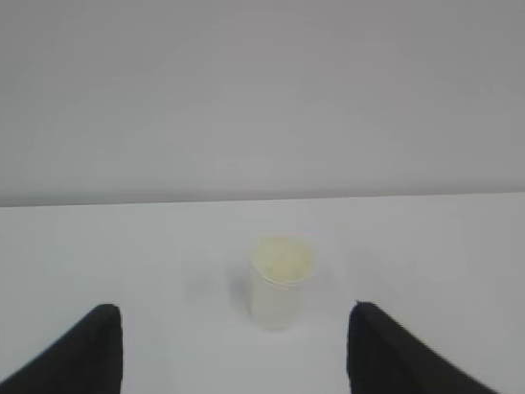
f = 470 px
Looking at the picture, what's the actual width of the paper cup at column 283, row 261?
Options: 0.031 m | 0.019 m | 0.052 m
0.052 m

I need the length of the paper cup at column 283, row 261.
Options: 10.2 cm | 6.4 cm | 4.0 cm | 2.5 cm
10.2 cm

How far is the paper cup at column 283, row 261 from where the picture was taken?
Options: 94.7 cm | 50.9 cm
50.9 cm

